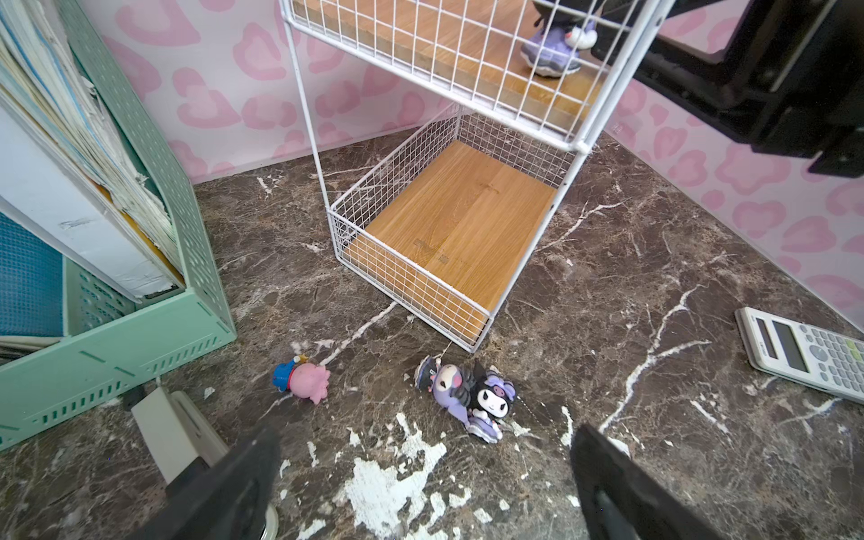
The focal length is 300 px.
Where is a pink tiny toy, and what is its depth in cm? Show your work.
Location: (301, 377)
Edge pixels: (276, 367), (327, 386)
Apparent size = √((327 - 276)² + (386 - 367)²) = 54 px
True size ≈ 5.0 cm
Distance = focal length × true size / apparent size = 300 × 5.0 / 54 = 27.8 cm
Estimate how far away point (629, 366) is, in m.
0.344
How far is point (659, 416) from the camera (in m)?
0.318
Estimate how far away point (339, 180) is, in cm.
46.1
